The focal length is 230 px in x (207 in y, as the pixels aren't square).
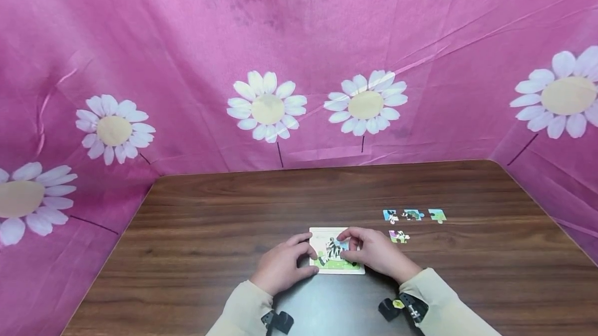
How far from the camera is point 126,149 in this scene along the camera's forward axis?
1.874ft

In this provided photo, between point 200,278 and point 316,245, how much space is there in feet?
0.836

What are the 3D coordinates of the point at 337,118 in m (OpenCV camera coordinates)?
(0.094, -0.137, 0.572)

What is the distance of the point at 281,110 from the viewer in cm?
54.2

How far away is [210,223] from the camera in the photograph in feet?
1.859

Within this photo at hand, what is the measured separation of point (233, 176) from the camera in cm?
69.8

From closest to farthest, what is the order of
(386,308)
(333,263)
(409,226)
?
(386,308), (333,263), (409,226)

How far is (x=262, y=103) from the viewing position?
517 mm

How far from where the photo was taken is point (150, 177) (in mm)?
676

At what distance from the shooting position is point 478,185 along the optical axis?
0.594m

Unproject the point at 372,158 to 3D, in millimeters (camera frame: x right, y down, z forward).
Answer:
(210, -30, 666)

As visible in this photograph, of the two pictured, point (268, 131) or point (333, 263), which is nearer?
point (333, 263)

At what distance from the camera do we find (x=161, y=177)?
0.713m

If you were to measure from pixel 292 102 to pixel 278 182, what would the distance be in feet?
0.812

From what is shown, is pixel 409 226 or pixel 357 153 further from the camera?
pixel 357 153

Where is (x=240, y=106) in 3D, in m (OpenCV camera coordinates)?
(-0.130, -0.151, 0.502)

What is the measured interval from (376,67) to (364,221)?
37.5cm

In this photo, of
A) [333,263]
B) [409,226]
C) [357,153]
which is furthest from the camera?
[357,153]

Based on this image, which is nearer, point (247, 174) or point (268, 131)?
point (268, 131)

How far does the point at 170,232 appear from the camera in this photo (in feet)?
1.831

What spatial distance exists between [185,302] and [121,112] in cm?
48.4

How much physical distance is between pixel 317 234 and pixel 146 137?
0.524 metres

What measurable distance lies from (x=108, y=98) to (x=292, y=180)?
18.91 inches
